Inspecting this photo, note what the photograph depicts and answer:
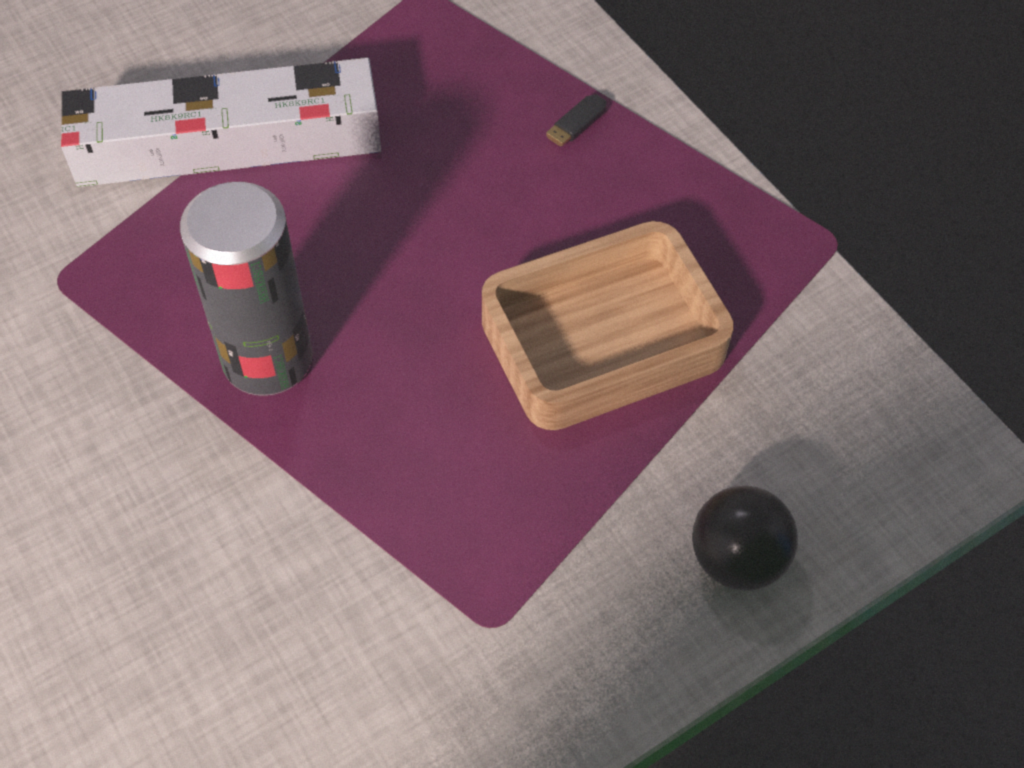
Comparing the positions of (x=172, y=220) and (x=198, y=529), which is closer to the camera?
(x=198, y=529)

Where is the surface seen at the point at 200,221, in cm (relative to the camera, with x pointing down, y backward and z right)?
(-8.2, -68.0, -15.7)

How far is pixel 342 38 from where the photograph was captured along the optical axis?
93.9 centimetres

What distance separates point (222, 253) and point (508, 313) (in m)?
0.20

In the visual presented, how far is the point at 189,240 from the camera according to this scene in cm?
67.6

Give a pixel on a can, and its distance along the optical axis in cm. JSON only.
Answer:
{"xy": [248, 286], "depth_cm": 68.9}

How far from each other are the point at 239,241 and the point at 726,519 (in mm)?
284

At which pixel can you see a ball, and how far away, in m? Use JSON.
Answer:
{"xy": [745, 538], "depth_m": 0.684}

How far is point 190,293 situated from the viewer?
821mm

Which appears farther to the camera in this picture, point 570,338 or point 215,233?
point 570,338

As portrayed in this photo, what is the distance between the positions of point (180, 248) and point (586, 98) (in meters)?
0.28

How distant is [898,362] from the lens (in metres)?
0.80

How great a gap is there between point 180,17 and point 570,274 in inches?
13.97

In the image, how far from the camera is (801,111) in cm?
177.0

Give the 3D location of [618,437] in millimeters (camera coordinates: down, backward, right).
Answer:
(31, -772, 61)

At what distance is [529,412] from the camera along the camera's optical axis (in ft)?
2.53

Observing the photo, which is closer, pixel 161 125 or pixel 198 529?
pixel 198 529

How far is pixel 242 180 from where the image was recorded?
0.87 meters

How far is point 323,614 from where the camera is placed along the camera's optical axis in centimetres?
71.4
